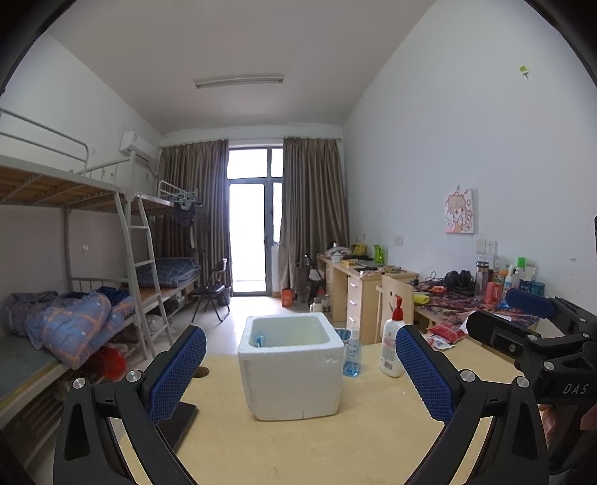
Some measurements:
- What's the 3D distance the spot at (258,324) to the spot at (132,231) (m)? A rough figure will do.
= 3.4
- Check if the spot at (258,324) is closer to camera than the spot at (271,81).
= yes
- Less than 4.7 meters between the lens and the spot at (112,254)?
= yes
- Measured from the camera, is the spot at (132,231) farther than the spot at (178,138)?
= no
